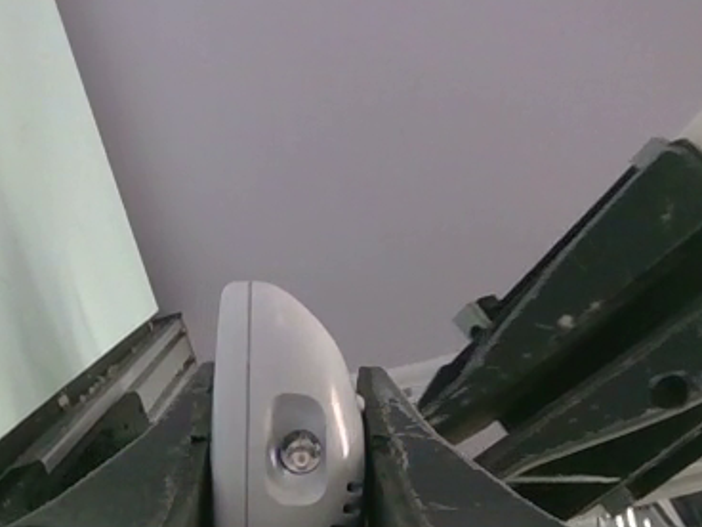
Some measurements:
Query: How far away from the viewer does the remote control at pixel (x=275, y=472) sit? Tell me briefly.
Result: Looks like 9.7 cm.
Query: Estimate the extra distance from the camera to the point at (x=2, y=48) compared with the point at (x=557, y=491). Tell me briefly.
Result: by 37.2 cm
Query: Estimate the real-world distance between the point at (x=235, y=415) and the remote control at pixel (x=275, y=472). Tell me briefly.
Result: Around 0.8 cm, point to point.
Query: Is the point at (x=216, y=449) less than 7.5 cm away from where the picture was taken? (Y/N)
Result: N
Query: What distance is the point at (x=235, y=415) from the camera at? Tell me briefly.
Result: Estimated at 9.9 cm.
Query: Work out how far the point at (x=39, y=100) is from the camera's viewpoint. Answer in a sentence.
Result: The camera is 64.3 cm from the point at (x=39, y=100).
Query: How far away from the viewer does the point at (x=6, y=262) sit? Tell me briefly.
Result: Maybe 51.1 cm.
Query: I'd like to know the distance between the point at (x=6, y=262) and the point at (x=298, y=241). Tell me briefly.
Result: Around 35.1 cm, point to point.
